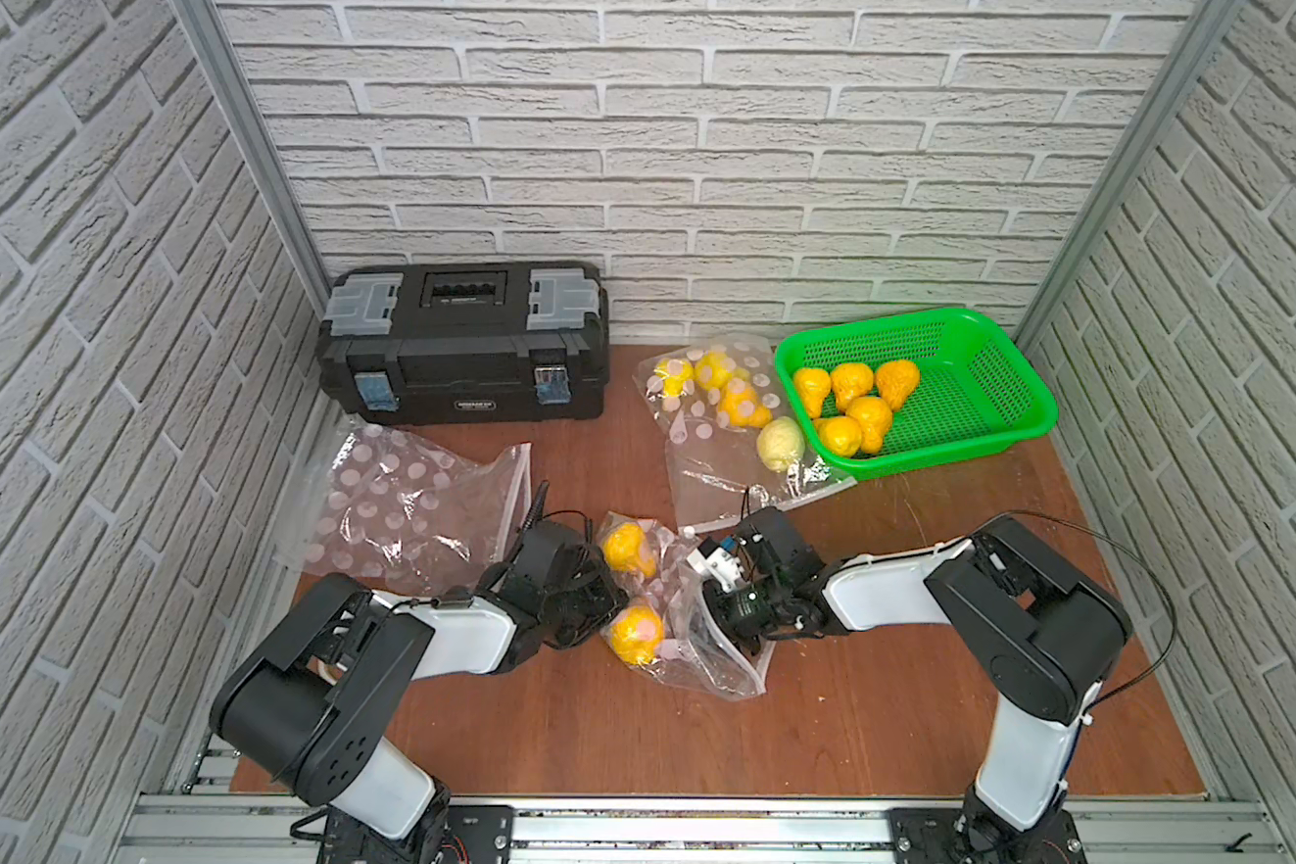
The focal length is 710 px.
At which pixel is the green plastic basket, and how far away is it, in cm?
(934, 386), 116.4 cm
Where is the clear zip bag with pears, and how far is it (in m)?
(711, 402), 1.077 m
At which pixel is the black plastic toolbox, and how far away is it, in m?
(445, 344), 0.988 m
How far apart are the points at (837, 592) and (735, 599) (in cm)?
16.9
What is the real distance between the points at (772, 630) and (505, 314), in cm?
56.2
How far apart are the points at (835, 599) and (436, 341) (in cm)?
62.5
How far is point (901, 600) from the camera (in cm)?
61.7
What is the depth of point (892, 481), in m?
1.053
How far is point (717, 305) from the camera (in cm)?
121.5
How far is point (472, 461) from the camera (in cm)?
103.6
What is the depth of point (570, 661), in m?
0.885
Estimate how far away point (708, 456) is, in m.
1.074
